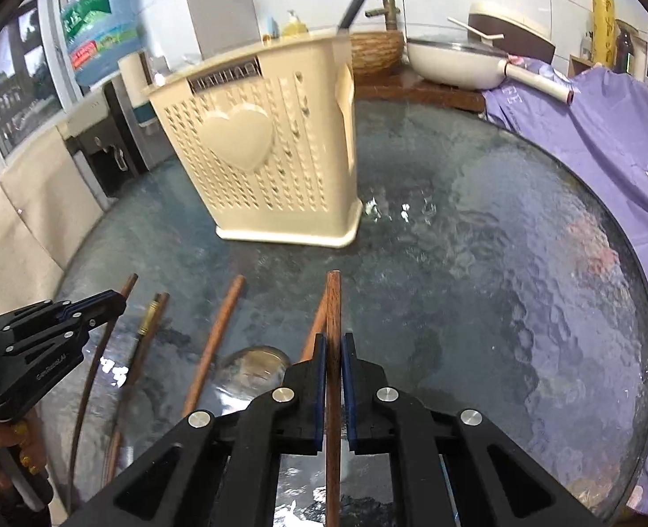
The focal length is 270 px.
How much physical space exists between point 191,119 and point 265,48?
0.252ft

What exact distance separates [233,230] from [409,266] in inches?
6.28

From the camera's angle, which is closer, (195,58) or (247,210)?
(247,210)

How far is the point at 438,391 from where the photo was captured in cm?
13.5

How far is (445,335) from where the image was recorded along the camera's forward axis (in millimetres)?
157

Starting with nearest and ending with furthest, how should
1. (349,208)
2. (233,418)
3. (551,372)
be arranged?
(233,418)
(551,372)
(349,208)

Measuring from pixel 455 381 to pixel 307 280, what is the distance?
0.409ft

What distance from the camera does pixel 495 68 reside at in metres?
0.426

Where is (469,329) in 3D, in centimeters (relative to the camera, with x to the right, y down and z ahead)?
(9.4, 4.2, 15.6)

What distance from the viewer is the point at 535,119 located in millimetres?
423

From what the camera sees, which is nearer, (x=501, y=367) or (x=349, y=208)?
(x=501, y=367)

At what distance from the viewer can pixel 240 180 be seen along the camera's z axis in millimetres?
194

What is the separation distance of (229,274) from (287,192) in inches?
3.31

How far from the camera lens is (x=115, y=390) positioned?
0.157 meters

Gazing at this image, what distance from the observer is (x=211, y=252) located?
0.792 ft

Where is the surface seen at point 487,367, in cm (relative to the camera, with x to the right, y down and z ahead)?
(10.0, 6.3, 13.7)

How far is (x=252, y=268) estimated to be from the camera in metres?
0.220

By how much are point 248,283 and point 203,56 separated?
85.1 centimetres

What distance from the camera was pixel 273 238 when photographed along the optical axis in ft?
0.761

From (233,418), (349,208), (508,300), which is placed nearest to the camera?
(233,418)

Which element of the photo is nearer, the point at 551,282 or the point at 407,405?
the point at 407,405

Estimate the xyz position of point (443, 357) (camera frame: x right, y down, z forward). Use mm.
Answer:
(73, 57, 148)

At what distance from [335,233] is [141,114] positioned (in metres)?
0.773
